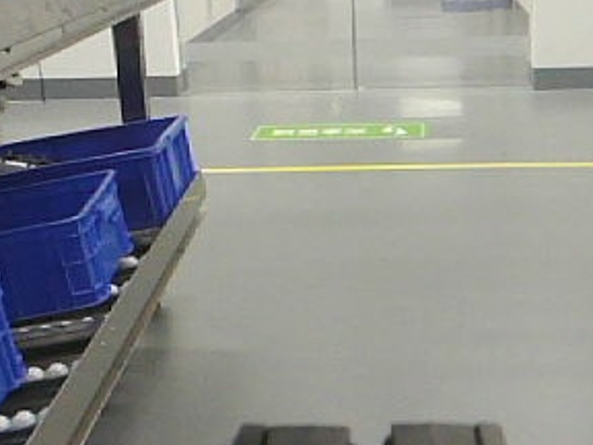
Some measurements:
Q: Report the point-to-point distance between the point at <511, 211> and the point at <145, 132>. (in m) Just the number.
A: 1.3
Q: Quick one: depth of the point at <511, 211>? (in m) Just the number.
A: 3.1
Q: How far does the camera sit from the point at <437, 400>? (in m) Just the number.
A: 2.0
Q: What depth does the camera see the point at <559, 299> at? (in m) Just the number.
A: 2.5
Q: need distance the point at <464, 322> to the point at <173, 244>
(in m) Just the number.
A: 0.7
Q: Checking: how far is the point at <464, 322> from my camera right now? (in m) Just the number.
A: 2.4
Q: What is the Euclidean distance between the point at <491, 213> and the point at <559, 299>? (in m) Just the number.
A: 0.7
Q: Depth-wise, which is further back, the point at <491, 213> or the point at <173, 244>?
A: point at <491, 213>
